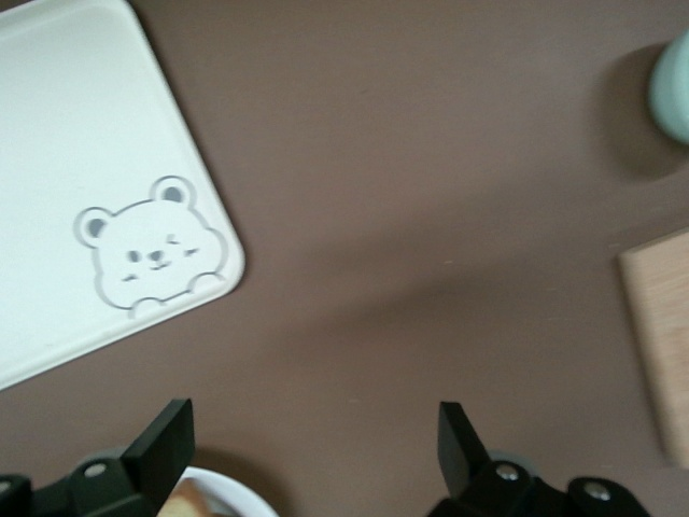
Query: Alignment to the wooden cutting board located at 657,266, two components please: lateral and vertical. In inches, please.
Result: 12.2 to the right; 1.0 up
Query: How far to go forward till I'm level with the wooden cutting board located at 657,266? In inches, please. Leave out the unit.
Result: 9.2
